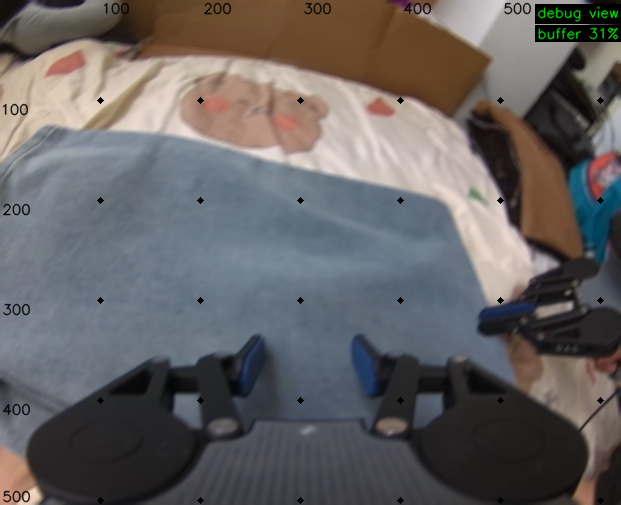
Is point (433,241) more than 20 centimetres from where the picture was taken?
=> Yep.
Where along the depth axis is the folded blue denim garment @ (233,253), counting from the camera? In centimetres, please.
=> 19.0 centimetres.
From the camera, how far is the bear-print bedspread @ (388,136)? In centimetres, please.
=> 38.3 centimetres.
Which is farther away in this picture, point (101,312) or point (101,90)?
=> Point (101,90).
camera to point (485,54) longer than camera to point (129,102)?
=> Yep.
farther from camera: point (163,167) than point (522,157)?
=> Nope.
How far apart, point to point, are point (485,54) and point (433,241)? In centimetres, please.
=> 49.2 centimetres.
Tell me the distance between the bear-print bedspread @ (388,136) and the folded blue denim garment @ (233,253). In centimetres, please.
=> 31.7 centimetres.
